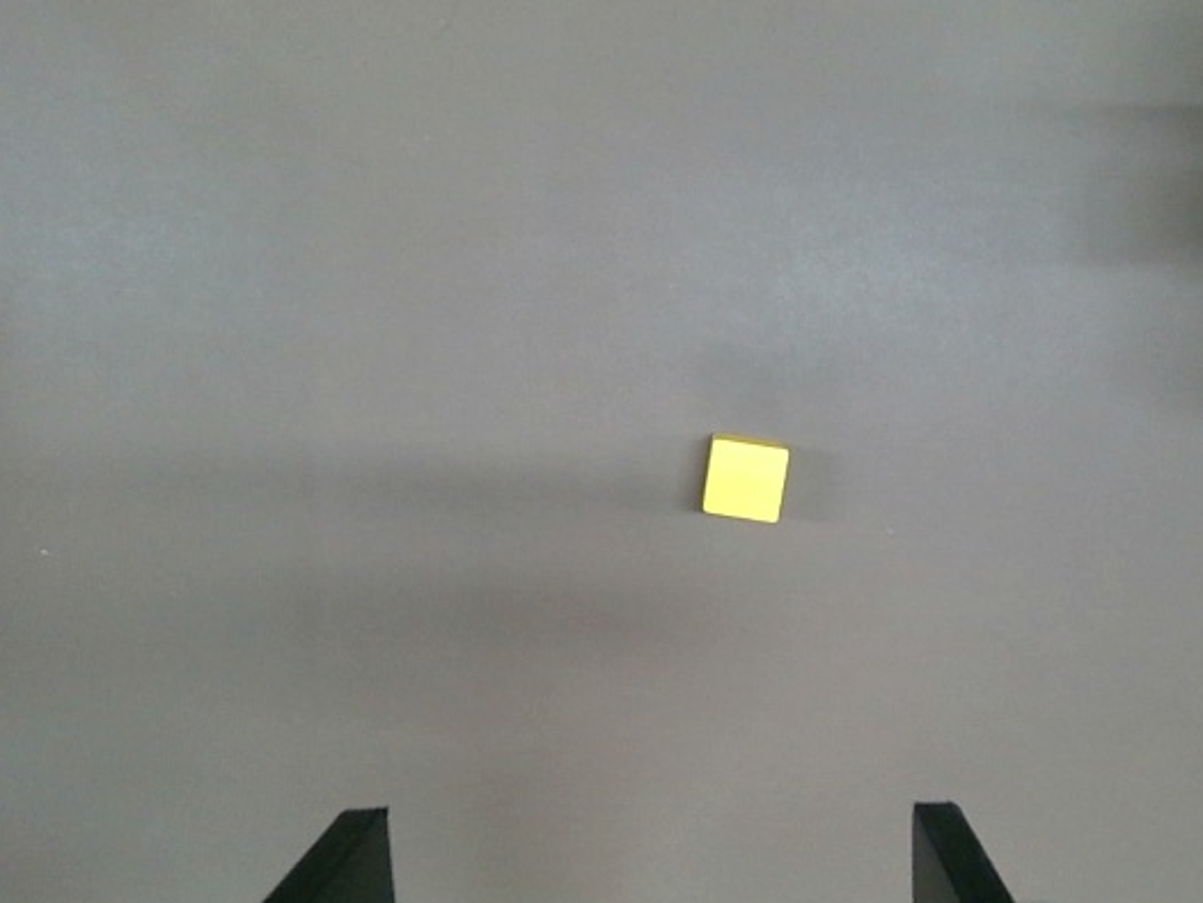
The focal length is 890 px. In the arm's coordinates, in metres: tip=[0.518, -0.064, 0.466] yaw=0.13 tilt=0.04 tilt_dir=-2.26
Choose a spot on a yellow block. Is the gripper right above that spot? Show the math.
Yellow block: pixel (743, 470)
Where the gripper would land: (708, 495)
Error right in the picture ≈ 0.023 m
Error up in the picture ≈ 0.016 m
Picture right, in the arm's axes = (cos(yaw), sin(yaw)) = (cos(0.13), sin(0.13)) = (0.992, 0.130)
Picture up, in the arm's axes = (-sin(yaw), cos(yaw)) = (-0.130, 0.992)
Move = error right * picture right + error up * picture up = 0.023 * (0.992, 0.130) + 0.016 * (-0.130, 0.992) = (0.021, 0.019) m
New position = tip + move = (0.518, -0.064) + (0.021, 0.019) = (0.539, -0.045) m
Length of the move = sqrt(0.021^2 + 0.019^2) = 0.028 m
Lined up (within 0.02 m)? 0.028 >= 0.02, so no
